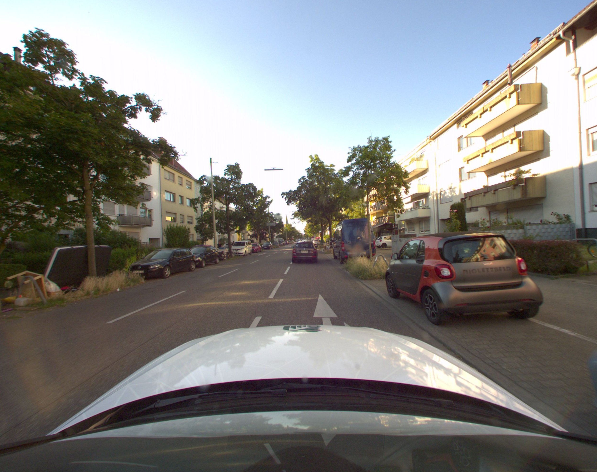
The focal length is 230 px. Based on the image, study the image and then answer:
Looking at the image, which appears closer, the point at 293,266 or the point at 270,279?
the point at 270,279

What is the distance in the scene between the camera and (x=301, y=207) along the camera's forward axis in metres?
26.2

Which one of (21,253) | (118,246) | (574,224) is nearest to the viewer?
(574,224)

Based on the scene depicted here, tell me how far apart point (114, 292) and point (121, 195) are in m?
4.02

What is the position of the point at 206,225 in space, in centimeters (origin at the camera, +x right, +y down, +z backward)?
(-1025, -111, -2578)

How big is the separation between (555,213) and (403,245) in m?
14.5

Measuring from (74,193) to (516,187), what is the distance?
23.2 m

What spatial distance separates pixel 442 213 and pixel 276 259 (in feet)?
59.0

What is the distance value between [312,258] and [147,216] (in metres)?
23.1

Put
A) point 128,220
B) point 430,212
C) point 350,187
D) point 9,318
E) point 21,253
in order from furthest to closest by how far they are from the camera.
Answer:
point 430,212
point 128,220
point 21,253
point 350,187
point 9,318

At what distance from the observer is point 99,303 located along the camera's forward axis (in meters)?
6.92

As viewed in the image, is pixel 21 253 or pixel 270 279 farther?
pixel 21 253

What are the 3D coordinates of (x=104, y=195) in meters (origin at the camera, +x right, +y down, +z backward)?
(-8.19, -1.70, -9.76)

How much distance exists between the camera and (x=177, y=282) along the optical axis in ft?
32.8

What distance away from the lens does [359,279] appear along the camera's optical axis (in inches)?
341

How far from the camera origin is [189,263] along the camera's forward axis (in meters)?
13.8

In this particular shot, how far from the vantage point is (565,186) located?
12741mm

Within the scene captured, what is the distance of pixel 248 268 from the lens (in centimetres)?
1316

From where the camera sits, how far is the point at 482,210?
18.7 meters

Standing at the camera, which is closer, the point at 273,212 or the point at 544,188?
the point at 544,188

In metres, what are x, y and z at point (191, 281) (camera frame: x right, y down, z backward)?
(-4.62, 1.94, -9.93)

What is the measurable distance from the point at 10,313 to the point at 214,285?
5.21m

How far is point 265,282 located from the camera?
841 cm
